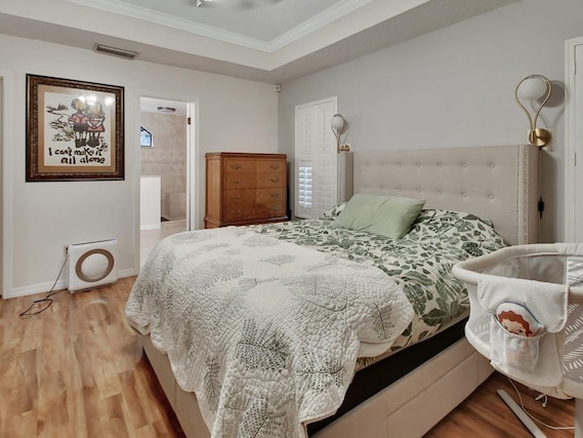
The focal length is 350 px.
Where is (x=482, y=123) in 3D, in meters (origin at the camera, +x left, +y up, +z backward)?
(-1.45, 0.72, -2.61)

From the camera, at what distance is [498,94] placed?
2509 millimetres

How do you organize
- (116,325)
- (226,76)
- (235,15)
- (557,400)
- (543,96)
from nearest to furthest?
1. (557,400)
2. (543,96)
3. (116,325)
4. (235,15)
5. (226,76)

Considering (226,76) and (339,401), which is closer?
(339,401)

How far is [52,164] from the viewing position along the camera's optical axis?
3.52 metres

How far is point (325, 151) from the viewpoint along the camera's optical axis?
415cm

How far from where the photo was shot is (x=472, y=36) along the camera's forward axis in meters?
2.65

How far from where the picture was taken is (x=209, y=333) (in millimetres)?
1312

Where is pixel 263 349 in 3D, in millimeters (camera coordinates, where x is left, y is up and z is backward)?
(85, -407, -1105)

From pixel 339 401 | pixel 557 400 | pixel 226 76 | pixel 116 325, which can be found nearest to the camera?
pixel 339 401

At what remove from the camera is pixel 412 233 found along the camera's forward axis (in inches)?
99.3

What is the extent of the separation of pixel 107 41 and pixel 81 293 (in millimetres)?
2403

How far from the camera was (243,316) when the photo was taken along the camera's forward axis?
1.21 metres

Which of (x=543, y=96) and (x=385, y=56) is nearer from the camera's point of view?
(x=543, y=96)

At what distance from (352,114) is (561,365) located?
3109 millimetres

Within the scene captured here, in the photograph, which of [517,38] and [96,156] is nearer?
[517,38]

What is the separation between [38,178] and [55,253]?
0.75m

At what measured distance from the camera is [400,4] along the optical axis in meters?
2.64

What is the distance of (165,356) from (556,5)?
311 cm

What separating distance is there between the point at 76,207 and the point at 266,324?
332 cm

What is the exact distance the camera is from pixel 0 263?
341 cm

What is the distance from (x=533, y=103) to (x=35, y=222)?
434 cm

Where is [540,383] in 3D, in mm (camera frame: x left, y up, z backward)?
(-746, -491, -1025)
